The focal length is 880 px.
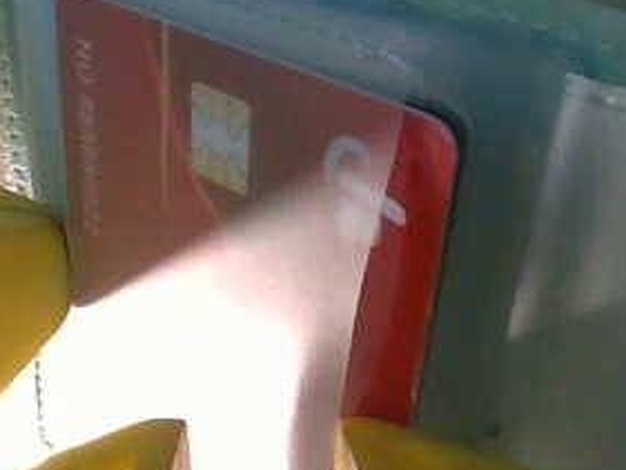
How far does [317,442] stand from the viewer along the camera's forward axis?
10.2cm

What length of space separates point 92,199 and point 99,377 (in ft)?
0.102

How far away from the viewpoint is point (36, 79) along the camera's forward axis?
0.112 metres

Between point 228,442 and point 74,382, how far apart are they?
0.036m

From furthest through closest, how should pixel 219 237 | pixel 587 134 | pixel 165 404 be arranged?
pixel 165 404 > pixel 219 237 > pixel 587 134

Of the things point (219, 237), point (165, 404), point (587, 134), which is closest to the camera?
point (587, 134)

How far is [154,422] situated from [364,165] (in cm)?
3.3

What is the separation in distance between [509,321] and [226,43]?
39mm

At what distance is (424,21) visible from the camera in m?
0.077

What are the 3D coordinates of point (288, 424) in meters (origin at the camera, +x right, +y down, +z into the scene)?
(-0.003, 0.022, 0.104)

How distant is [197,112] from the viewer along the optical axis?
0.093 m

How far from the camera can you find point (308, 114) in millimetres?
84

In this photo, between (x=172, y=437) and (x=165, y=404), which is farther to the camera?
(x=165, y=404)

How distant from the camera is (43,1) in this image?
10.4 cm

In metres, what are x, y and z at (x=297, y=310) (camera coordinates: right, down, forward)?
(-0.002, 0.008, 0.095)

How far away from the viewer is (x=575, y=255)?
0.080 m

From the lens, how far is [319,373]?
0.318 ft

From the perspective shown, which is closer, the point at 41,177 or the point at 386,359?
the point at 386,359

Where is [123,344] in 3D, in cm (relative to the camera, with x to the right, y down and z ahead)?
(-2.6, 1.5, 12.2)

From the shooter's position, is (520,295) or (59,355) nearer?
(520,295)

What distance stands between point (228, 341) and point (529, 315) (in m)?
0.037

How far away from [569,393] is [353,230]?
0.025 metres

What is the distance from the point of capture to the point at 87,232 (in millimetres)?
117
